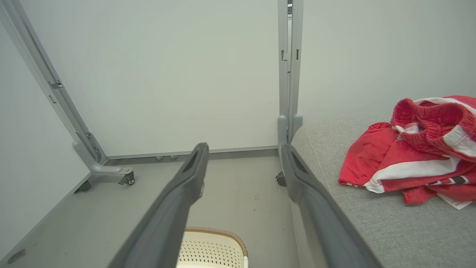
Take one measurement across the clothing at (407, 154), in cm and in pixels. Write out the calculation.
True size ≈ 15.7 cm
Edge pixels: (407, 98), (407, 203)
Size in pixels = 203 − 98 = 105 px
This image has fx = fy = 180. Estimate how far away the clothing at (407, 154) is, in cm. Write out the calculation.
Depth = focal length × true size / size in pixels = 180 × 15.7 / 105 = 26.9 cm
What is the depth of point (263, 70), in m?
0.723
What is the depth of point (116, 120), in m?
0.874
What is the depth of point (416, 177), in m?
0.245
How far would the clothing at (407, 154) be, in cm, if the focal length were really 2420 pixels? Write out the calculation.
Depth = focal length × true size / size in pixels = 2420 × 15.7 / 105 = 361.8 cm
